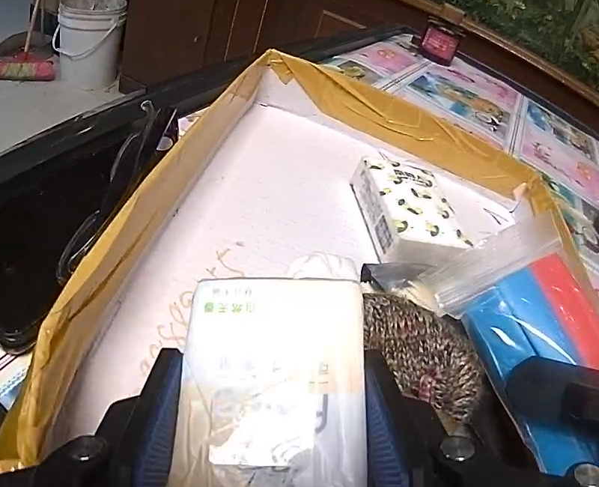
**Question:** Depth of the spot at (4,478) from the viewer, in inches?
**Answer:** 2.6 inches

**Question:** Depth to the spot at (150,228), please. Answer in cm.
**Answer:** 17.5 centimeters

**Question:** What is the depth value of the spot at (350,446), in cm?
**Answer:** 9.8 centimeters

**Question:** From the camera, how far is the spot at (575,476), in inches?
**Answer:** 2.6 inches

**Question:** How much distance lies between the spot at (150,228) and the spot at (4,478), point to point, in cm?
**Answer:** 12.0 centimeters

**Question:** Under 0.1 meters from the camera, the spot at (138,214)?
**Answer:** no

